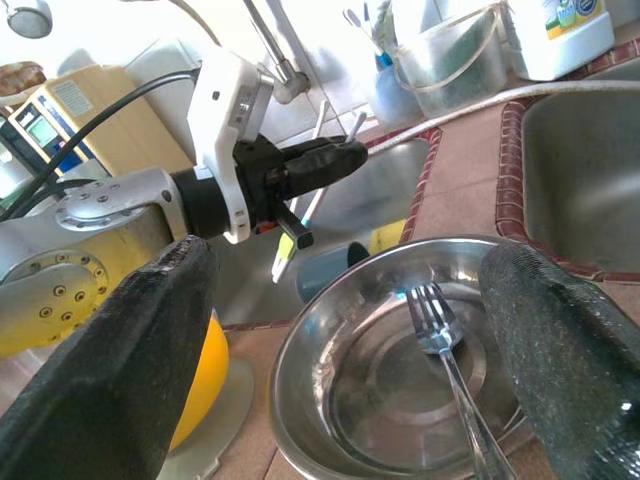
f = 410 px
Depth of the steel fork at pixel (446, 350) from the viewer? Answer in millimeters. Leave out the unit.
197
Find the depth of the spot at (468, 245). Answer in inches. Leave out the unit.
8.3
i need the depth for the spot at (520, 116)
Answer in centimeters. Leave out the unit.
40.1
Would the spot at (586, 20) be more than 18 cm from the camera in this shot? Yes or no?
Yes.
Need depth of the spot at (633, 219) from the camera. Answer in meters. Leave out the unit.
0.419
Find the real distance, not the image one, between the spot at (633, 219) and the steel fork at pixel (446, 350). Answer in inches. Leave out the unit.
14.0
